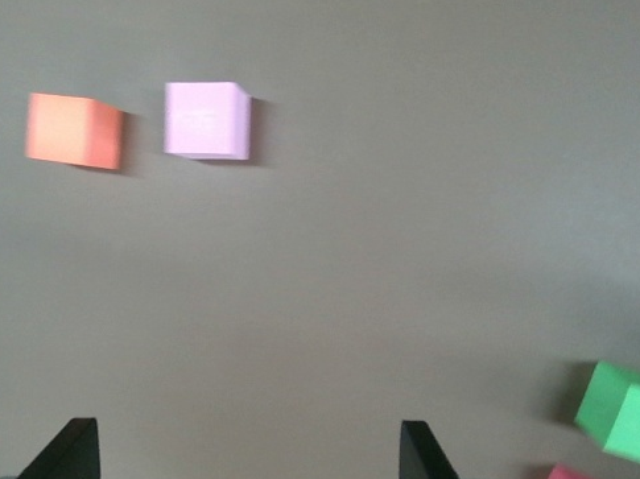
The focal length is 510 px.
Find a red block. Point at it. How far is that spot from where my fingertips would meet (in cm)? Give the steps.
Where the fingertips would meet: at (249, 449), depth ~ 16.4 cm
Red block: at (75, 131), depth ~ 47.7 cm
Forward = object depth - fingertip depth = 47.7 - 16.4 = 31.3 cm
Right of the fingertips ~ -18.2 cm
Down from the fingertips ~ -18.0 cm
Total distance = sqrt(forward**2 + right**2 + down**2) = sqrt(31.3**2 + (-18.2)**2 + (-18.0)**2) = 40.4 cm
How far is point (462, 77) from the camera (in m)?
0.473
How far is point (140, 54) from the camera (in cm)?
52.3
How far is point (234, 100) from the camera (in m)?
0.456
